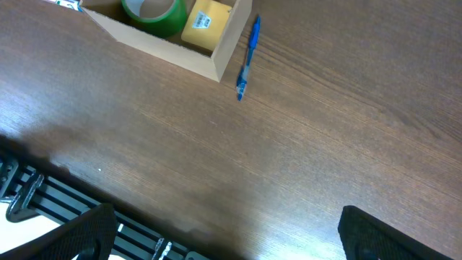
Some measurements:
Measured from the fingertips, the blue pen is 0.345 meters away.
